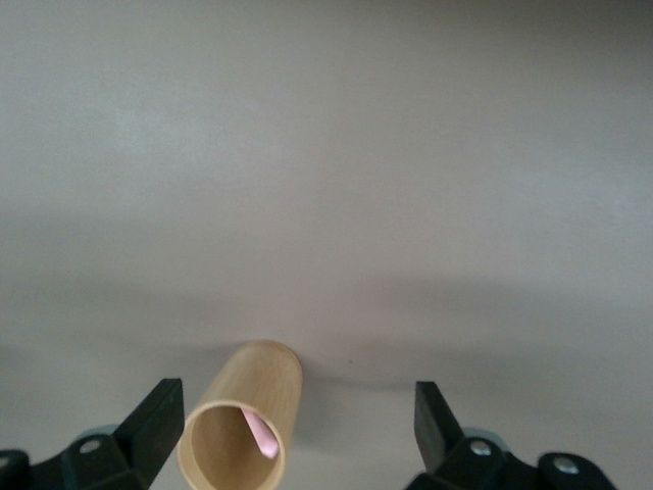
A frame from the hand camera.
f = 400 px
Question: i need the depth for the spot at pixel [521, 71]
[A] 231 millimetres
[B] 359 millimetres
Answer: B

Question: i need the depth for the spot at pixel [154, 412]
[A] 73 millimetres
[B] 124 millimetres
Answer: B

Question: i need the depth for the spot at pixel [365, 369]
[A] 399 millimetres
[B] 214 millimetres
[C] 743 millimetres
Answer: A

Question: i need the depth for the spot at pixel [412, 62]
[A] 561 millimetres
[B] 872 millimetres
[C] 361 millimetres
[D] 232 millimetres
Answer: C

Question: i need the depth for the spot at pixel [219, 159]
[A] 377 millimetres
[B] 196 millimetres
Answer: A

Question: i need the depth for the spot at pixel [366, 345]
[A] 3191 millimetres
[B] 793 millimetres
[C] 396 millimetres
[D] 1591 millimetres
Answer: C

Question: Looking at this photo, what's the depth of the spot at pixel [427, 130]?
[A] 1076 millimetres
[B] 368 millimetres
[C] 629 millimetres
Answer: B

